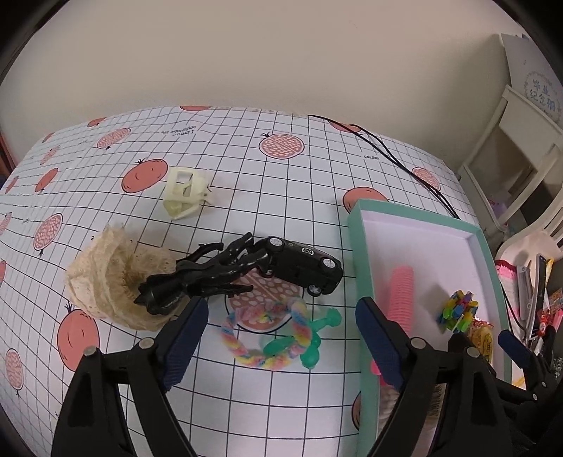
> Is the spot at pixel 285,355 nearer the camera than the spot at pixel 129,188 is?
Yes.
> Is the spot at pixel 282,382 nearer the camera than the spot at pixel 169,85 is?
Yes.
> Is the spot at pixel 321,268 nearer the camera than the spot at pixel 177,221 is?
Yes.
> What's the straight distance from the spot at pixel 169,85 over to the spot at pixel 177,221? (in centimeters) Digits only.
35.9
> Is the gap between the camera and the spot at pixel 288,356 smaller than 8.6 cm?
No.
